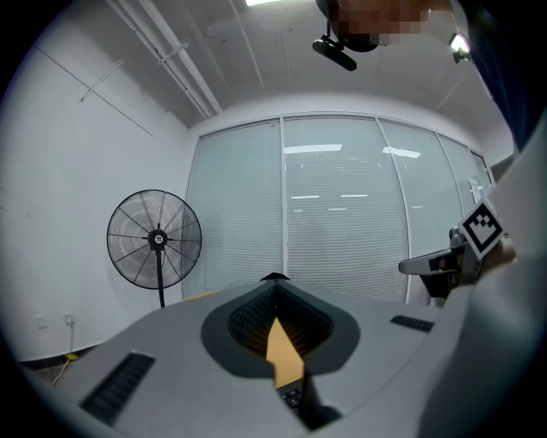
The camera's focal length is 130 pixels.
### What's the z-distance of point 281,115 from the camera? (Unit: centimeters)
about 121.3cm

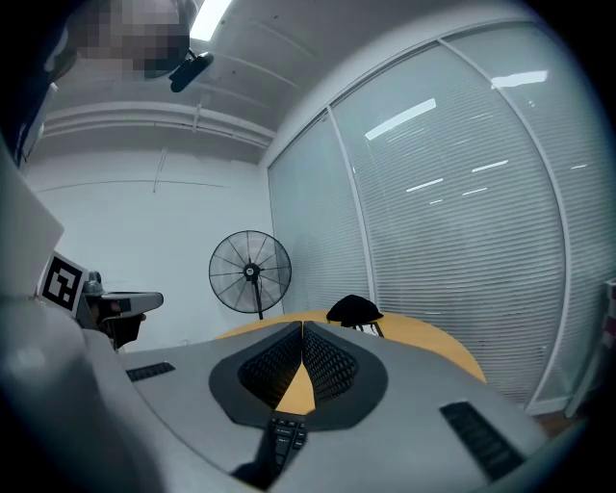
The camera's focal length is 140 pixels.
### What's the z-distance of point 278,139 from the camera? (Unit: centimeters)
about 158.2cm

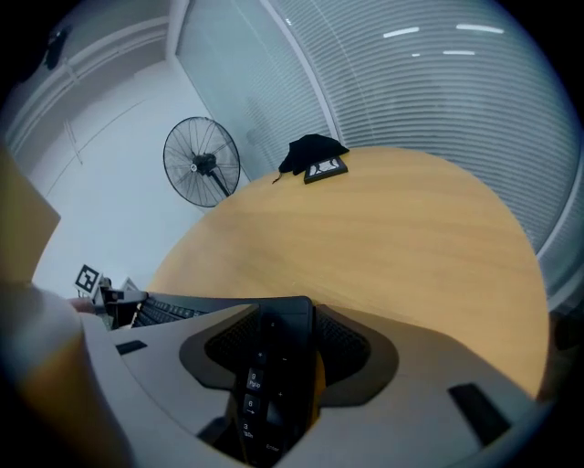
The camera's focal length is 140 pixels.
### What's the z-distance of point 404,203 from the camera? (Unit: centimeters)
about 15.5cm

